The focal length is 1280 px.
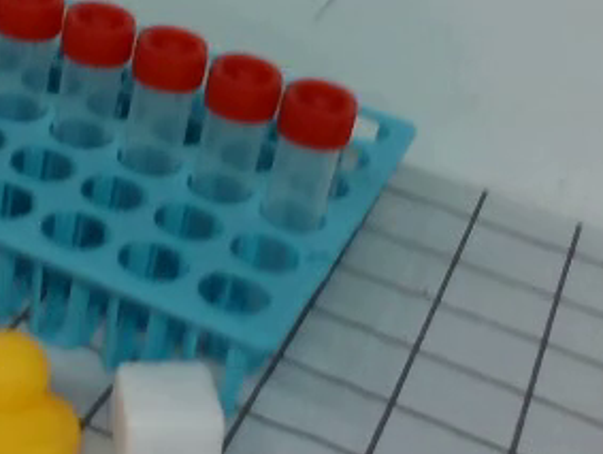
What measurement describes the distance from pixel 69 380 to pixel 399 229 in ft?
0.63

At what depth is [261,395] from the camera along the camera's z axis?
47.4 cm

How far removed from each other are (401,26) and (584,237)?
13.0 centimetres

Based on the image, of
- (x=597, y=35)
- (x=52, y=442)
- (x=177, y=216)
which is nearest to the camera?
(x=52, y=442)

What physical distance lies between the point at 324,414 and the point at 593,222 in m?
0.21

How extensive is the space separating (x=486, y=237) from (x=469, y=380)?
103 millimetres

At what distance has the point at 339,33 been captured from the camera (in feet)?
2.03

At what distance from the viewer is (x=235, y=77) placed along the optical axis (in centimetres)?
45.9

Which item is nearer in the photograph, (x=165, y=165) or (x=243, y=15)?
(x=165, y=165)

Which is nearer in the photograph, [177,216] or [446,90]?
[177,216]

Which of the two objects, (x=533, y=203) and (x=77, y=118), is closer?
(x=77, y=118)

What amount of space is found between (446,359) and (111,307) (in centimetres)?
14.5

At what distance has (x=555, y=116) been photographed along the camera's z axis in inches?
23.88

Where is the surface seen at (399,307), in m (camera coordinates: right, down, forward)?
(0.040, 0.033, 0.540)

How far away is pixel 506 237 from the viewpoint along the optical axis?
60.3cm

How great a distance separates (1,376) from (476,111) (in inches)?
11.80

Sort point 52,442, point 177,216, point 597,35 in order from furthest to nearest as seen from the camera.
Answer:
1. point 597,35
2. point 177,216
3. point 52,442

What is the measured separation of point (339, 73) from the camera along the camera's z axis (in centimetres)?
62.8

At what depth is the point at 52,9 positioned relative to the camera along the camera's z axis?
0.47 meters

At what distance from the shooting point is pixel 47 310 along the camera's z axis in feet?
1.53

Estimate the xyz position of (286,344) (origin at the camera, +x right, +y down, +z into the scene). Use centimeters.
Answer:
(-0.6, 4.5, 50.2)

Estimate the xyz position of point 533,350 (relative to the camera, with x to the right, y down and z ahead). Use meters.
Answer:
(0.093, 0.050, 0.539)

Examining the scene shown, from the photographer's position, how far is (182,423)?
1.376 ft
